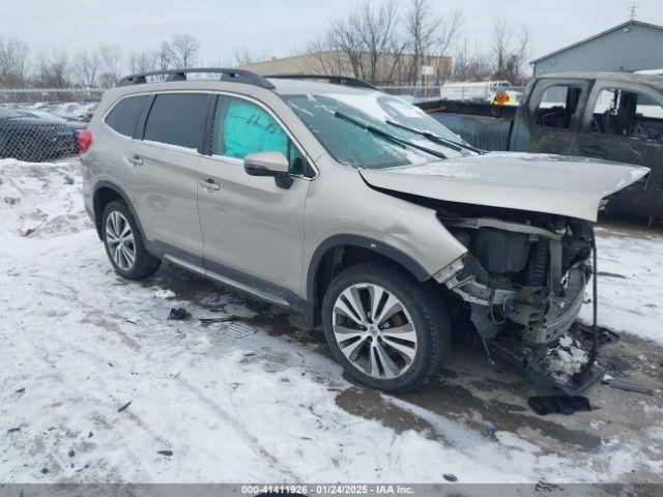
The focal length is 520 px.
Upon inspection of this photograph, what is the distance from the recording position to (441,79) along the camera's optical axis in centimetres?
4275

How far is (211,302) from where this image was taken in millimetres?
4773

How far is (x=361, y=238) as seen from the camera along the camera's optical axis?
3133 mm

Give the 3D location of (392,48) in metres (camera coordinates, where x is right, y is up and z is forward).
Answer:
(4.22, 13.95, 36.03)

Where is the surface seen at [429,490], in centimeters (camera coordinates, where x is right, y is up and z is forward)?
(48, -119, 254)

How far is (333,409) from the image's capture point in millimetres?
3162

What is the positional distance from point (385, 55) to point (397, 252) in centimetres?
3605

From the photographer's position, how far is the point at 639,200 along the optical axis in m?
6.68

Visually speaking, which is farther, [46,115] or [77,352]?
[46,115]

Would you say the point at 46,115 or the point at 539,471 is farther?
the point at 46,115

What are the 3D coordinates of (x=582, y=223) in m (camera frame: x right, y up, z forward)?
(1.55, 0.16, 3.20)

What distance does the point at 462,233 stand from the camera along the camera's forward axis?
122 inches

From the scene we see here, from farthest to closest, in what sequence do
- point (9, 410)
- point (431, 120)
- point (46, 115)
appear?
point (46, 115)
point (431, 120)
point (9, 410)

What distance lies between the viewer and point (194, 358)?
3.74 m

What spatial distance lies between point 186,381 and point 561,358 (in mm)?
2591

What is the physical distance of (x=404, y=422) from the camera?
120 inches

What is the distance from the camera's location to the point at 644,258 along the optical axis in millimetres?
5820

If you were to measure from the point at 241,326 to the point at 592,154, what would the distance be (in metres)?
5.25

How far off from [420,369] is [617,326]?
84.8 inches

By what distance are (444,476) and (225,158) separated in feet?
8.69

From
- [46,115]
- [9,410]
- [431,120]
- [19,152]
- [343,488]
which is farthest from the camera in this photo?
[46,115]

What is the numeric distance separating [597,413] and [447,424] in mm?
943

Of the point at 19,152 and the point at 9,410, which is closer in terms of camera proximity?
the point at 9,410
